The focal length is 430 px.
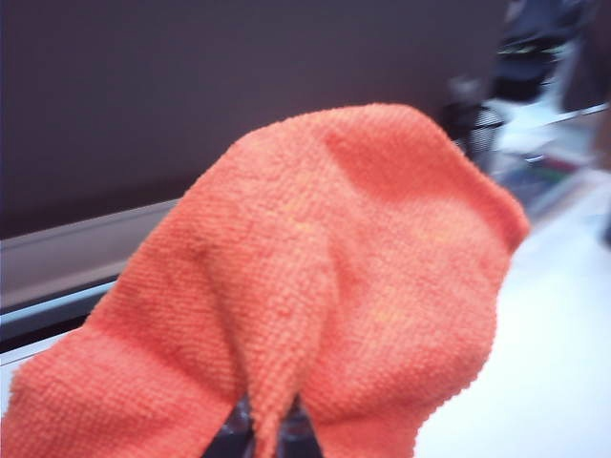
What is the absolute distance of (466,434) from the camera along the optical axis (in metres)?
0.32

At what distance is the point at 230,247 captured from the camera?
104 millimetres

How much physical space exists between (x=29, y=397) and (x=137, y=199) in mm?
419

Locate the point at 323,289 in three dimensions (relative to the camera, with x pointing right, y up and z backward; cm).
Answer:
(0.2, -1.4, -10.5)

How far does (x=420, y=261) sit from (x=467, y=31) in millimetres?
586

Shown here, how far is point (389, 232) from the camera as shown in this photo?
0.419 ft

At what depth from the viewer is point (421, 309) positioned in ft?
0.40

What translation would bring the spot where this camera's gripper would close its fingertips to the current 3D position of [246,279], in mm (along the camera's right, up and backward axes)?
(-6, 26, -7)

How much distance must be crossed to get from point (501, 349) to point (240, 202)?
0.35 m

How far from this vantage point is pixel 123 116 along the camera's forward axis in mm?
443

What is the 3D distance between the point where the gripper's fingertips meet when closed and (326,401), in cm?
1.5

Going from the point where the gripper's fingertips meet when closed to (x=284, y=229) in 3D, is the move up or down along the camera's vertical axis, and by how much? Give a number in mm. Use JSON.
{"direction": "up", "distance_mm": 38}

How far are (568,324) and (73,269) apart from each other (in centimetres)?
49.9

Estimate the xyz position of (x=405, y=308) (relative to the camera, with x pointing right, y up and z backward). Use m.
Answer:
(0.025, -0.022, -0.120)

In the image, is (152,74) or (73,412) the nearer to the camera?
(73,412)

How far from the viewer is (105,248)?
0.47m

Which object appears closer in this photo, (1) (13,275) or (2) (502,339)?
(2) (502,339)

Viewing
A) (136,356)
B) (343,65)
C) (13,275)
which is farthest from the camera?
(343,65)

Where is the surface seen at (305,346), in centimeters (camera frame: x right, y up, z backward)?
(-0.2, -2.6, -9.7)

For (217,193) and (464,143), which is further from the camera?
(464,143)

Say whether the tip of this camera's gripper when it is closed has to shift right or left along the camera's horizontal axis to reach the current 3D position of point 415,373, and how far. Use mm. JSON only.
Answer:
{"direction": "right", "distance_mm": 36}

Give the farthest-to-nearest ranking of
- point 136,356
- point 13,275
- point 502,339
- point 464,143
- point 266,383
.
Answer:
1. point 464,143
2. point 13,275
3. point 502,339
4. point 136,356
5. point 266,383

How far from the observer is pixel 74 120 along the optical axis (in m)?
0.42

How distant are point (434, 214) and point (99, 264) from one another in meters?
0.43

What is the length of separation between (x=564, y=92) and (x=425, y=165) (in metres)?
0.82

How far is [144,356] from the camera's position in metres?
0.11

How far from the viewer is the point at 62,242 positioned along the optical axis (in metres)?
0.44
